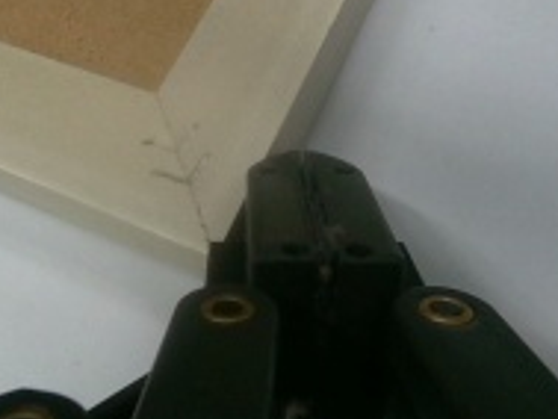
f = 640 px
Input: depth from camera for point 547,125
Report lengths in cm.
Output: 14.0 centimeters.
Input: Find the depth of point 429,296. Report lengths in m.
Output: 0.075 meters.
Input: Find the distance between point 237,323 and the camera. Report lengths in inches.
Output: 2.7 inches.
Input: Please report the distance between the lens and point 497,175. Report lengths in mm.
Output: 137 millimeters.
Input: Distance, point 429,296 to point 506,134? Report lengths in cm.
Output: 7.7 centimeters.
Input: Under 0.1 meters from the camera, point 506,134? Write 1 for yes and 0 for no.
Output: 0
